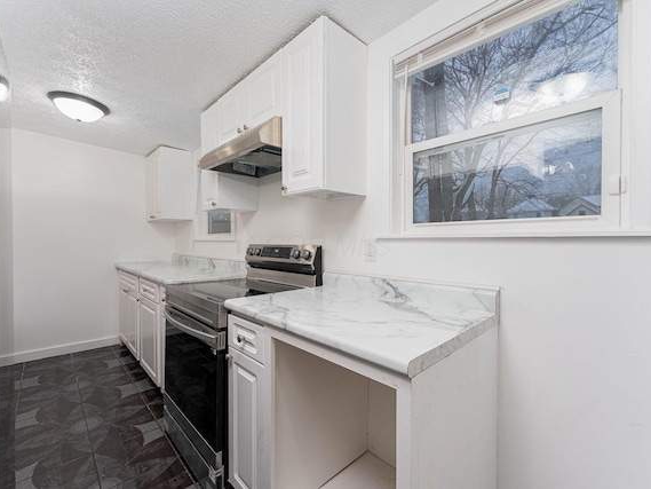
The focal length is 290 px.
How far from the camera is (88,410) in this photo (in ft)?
6.46

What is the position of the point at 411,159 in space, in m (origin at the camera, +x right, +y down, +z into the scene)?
(0.44, -0.44, 1.52)

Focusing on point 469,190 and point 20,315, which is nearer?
point 469,190

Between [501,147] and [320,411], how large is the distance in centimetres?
136

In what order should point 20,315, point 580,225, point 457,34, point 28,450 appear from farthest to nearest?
1. point 20,315
2. point 28,450
3. point 457,34
4. point 580,225

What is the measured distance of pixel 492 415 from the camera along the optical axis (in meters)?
1.11

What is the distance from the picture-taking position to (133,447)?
5.39 ft

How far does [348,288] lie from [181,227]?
2.86m

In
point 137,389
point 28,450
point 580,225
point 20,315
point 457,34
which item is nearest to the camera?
point 580,225

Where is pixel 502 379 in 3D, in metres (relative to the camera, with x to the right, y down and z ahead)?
(0.69, 0.52, 1.15)

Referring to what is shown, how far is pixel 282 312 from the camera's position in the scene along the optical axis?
1128 mm

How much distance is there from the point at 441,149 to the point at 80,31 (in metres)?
1.91

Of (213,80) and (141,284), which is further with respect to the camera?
(141,284)

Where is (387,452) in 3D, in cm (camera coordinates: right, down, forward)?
(31, 104, 146)

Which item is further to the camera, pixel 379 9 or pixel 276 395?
pixel 379 9

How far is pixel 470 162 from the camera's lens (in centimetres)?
133

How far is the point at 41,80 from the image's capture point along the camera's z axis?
186 cm

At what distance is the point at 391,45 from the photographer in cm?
149

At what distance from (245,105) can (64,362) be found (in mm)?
2987

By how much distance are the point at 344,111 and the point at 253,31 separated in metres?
0.62

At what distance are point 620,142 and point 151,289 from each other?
9.00 feet

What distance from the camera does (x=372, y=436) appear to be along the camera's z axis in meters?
1.52

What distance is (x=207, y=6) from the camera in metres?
1.31
